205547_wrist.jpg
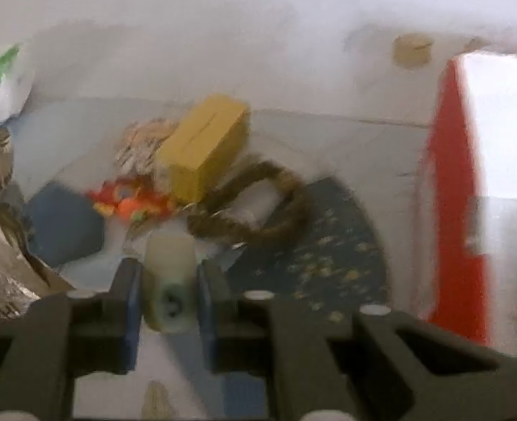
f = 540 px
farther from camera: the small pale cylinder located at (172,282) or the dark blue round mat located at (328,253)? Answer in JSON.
{"answer": "dark blue round mat"}
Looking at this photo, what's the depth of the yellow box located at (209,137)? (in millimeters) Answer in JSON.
{"answer_mm": 328}
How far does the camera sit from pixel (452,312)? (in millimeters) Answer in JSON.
{"answer_mm": 214}
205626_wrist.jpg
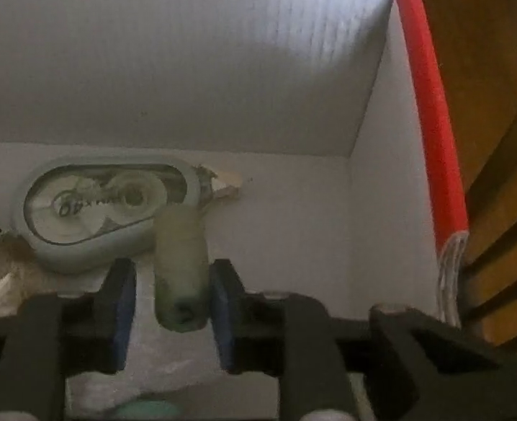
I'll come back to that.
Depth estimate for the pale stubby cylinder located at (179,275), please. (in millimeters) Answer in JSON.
{"answer_mm": 140}
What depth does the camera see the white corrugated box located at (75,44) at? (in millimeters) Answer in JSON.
{"answer_mm": 189}
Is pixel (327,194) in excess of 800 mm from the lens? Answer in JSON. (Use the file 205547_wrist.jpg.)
{"answer": false}
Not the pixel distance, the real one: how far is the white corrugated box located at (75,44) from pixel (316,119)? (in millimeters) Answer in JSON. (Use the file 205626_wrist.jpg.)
{"answer_mm": 104}
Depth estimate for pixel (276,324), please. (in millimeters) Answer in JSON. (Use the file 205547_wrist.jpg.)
{"answer_mm": 96}
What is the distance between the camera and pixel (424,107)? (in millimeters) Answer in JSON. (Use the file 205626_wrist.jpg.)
{"answer_mm": 138}
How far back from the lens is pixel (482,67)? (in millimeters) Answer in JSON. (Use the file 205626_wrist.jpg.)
{"answer_mm": 1331}
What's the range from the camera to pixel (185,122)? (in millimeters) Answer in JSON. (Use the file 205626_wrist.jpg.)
{"answer_mm": 228}
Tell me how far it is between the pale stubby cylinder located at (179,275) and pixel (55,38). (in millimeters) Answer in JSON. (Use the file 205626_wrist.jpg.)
{"answer_mm": 109}
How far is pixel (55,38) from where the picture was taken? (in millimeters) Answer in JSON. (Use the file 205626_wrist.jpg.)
{"answer_mm": 186}
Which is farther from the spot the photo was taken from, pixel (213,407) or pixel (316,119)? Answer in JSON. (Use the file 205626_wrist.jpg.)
{"answer": "pixel (316,119)"}
